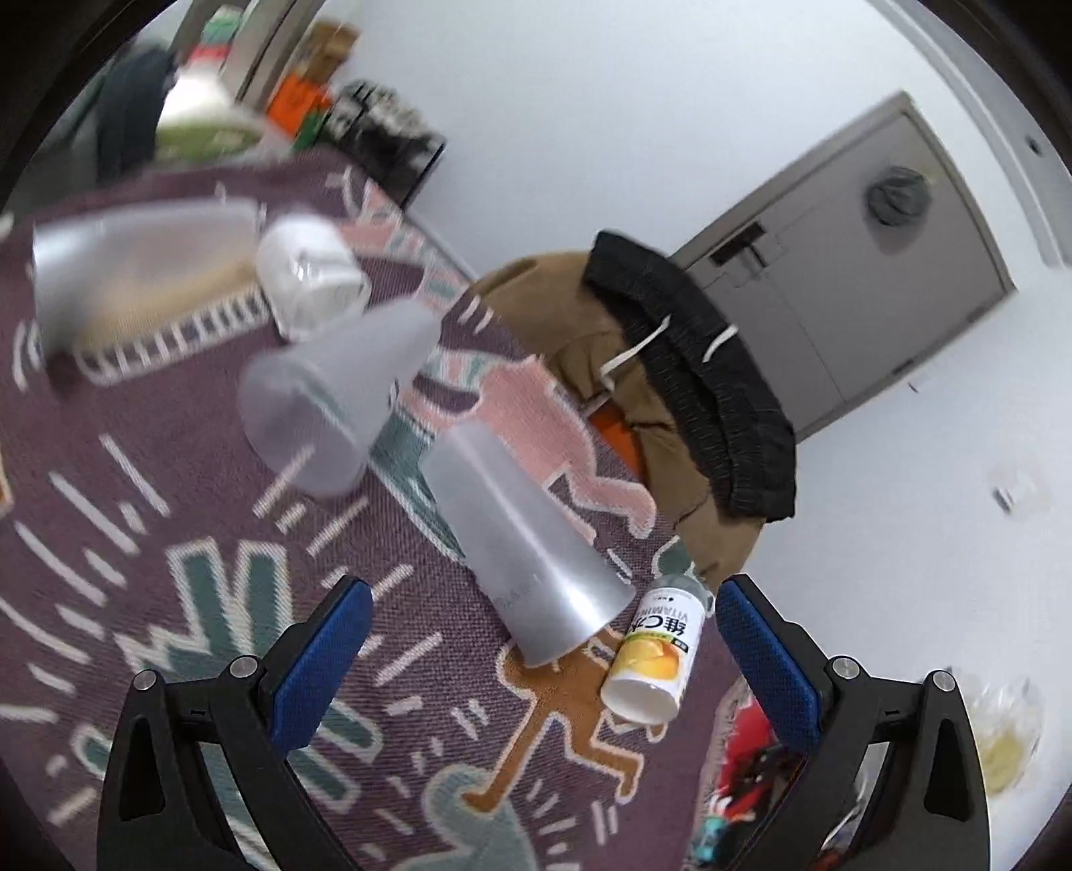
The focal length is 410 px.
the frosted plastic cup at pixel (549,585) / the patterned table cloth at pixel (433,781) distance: 13.8 cm.
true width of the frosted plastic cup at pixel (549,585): 6.7 cm.
